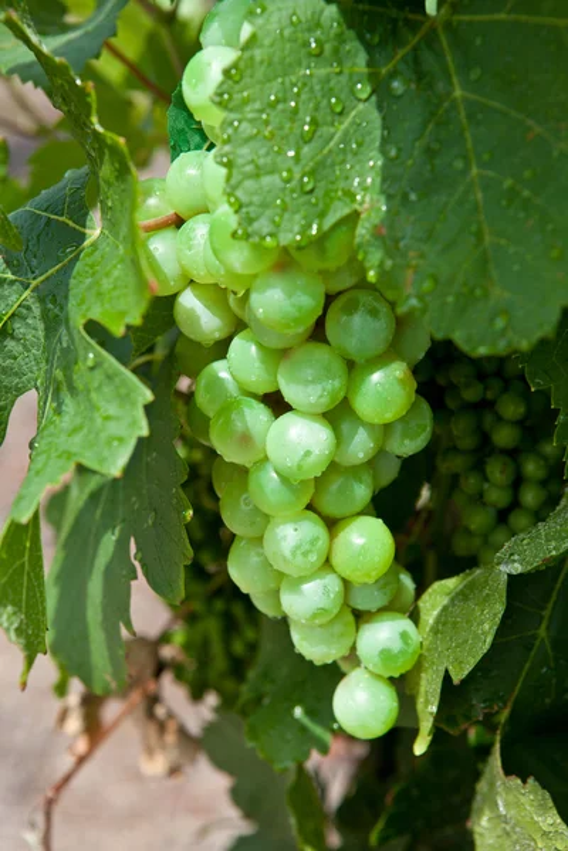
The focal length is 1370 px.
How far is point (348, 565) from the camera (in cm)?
32.3
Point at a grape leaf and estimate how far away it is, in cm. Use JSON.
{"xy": [107, 552], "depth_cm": 40.2}
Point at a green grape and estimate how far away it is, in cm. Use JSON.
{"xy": [206, 82], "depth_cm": 30.3}
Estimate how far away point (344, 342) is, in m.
0.308
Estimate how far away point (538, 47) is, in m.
0.288
